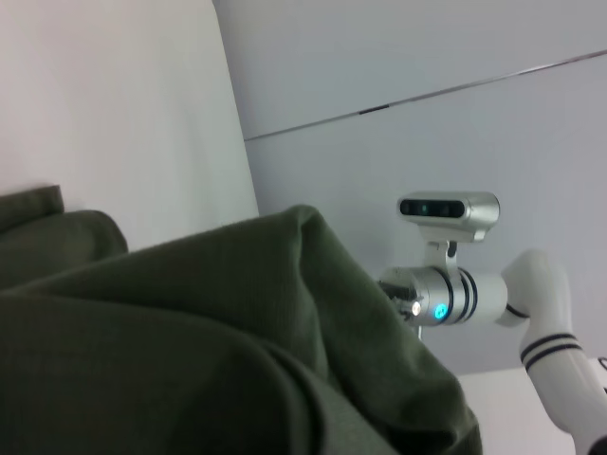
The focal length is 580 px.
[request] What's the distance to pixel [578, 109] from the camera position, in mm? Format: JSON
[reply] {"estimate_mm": 722}
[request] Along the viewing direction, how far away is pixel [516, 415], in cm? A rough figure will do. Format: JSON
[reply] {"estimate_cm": 137}
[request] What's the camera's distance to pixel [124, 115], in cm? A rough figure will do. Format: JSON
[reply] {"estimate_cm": 50}
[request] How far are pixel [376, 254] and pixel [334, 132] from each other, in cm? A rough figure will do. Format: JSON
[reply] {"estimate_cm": 18}
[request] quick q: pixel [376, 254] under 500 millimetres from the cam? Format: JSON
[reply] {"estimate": false}
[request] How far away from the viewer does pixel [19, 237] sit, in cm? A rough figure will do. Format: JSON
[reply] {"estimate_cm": 34}
